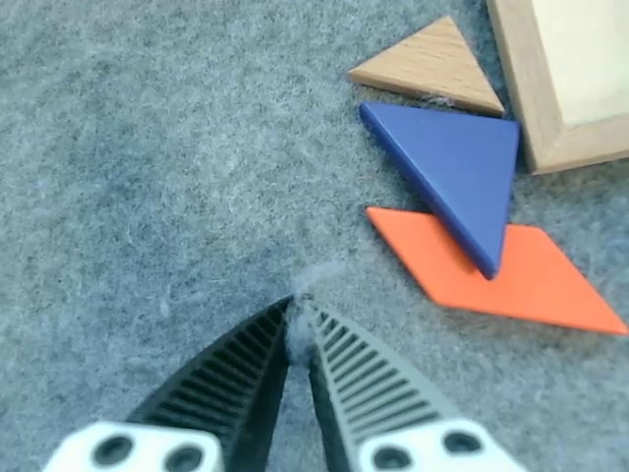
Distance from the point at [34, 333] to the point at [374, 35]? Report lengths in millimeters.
It's about 161 millimeters.

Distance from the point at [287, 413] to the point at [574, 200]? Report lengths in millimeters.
It's about 106 millimeters.

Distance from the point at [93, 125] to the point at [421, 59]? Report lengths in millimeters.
It's about 122 millimeters.

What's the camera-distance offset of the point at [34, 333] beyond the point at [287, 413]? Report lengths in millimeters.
That's about 25 millimeters.

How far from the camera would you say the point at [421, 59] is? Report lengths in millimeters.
Around 133 millimeters.

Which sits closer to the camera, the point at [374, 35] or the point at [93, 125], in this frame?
The nearer one is the point at [374, 35].

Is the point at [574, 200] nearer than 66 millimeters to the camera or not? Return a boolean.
false

